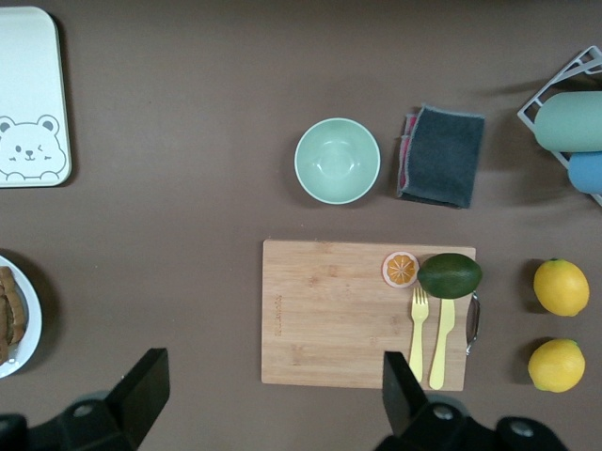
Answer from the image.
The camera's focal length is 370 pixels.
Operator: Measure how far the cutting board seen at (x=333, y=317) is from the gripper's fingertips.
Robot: 16.9 inches
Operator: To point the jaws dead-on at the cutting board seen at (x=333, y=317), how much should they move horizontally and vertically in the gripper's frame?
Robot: 2.5 inches to the right; 5.2 inches down
